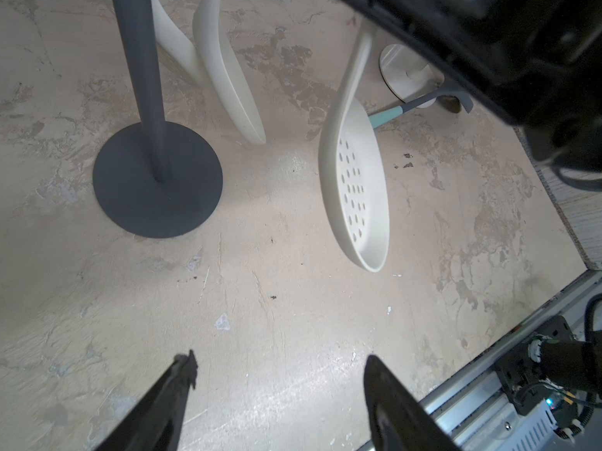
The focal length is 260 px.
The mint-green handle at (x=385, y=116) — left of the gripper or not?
No

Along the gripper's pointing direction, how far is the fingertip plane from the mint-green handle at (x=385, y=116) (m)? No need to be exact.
Approx. 0.40 m.

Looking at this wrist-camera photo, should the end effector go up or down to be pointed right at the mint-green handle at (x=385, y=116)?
Move up in the image.

